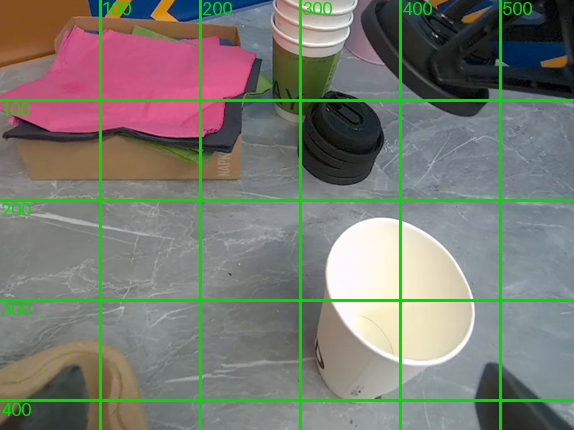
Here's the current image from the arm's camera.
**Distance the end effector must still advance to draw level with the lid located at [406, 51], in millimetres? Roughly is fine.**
Around 161 mm

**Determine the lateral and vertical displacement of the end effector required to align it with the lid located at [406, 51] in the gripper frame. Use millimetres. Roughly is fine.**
Right 71 mm, up 38 mm

